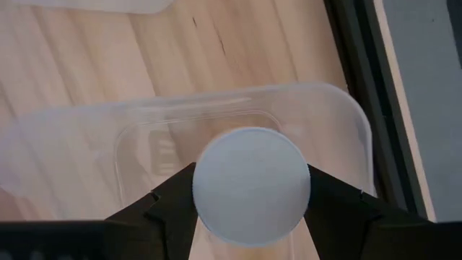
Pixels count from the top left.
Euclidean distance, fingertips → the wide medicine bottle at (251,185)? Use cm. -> ~2.1 cm
